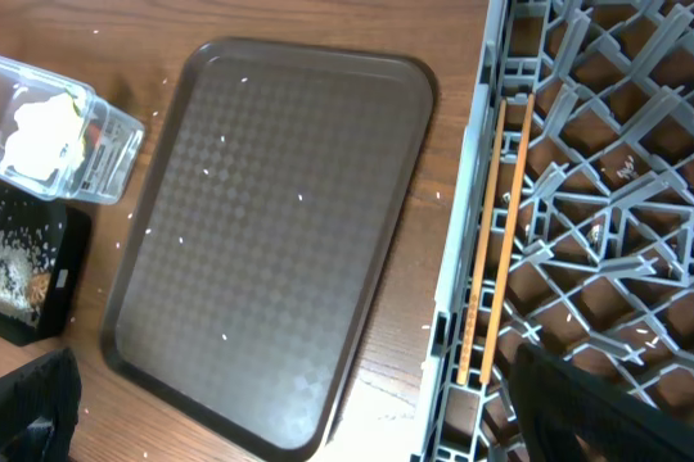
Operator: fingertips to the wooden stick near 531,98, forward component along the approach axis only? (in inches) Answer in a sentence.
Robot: The fingertips would come level with the wooden stick near 531,98 after a forward move of 11in.
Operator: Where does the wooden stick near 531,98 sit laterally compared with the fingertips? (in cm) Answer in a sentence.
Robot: The arm's lateral step to align the jaws with the wooden stick near 531,98 is 19cm to the right.
